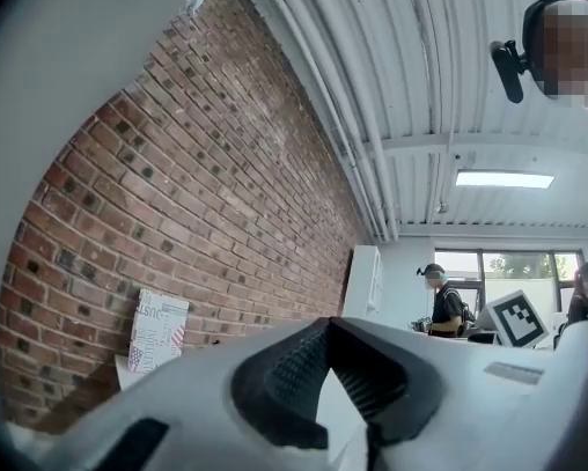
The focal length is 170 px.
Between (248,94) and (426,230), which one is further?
(426,230)

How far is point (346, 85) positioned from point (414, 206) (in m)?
1.98

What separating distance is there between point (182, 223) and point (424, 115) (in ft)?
6.63

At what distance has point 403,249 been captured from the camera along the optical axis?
2.60 metres

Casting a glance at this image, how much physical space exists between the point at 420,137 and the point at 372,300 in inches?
70.63

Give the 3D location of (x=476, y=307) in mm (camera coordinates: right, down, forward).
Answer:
(2892, 1189, 1793)

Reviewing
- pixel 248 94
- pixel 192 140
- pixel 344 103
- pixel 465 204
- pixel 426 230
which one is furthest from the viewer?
pixel 426 230

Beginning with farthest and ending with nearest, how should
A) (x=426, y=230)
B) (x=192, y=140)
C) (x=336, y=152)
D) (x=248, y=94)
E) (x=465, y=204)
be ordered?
1. (x=426, y=230)
2. (x=465, y=204)
3. (x=336, y=152)
4. (x=248, y=94)
5. (x=192, y=140)

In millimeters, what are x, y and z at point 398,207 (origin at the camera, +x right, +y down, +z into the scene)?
(1642, -452, 2442)

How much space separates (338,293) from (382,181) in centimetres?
128.2

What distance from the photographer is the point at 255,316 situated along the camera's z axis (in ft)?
2.81

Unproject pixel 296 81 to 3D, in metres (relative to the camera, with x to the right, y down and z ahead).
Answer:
(-0.019, -1.129, 1.053)

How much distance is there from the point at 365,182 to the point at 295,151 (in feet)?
3.42

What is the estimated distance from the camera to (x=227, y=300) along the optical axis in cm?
73.7

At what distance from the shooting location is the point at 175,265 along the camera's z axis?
57.1cm

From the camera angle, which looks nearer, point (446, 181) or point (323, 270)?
point (323, 270)

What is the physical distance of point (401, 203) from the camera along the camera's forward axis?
91.84 inches

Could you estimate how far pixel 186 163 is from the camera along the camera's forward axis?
0.59 meters

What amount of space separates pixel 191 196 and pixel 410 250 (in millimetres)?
3028

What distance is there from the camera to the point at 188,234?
2.001 ft

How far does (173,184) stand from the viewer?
55.5cm

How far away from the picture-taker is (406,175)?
1.87 metres

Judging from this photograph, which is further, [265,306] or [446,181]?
[446,181]
